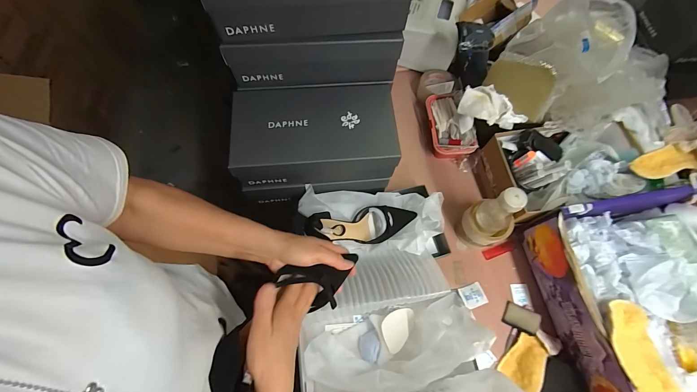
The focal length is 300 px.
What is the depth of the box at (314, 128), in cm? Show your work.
Opposite edges: (230, 140), (397, 131)
Physical size ≈ 32.3 cm
Size in the image = √((397 − 230)² + (140 − 131)²) = 167 px
Distance = focal length × physical size / size in the image = 300 × 32.3 / 167 = 58.0 cm
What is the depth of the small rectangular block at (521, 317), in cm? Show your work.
Opposite edges: (504, 310), (540, 327)
Physical size ≈ 8.1 cm
Size in the image = √((540 − 504)² + (327 − 310)²) = 40 px
Distance = focal length × physical size / size in the image = 300 × 8.1 / 40 = 60.8 cm
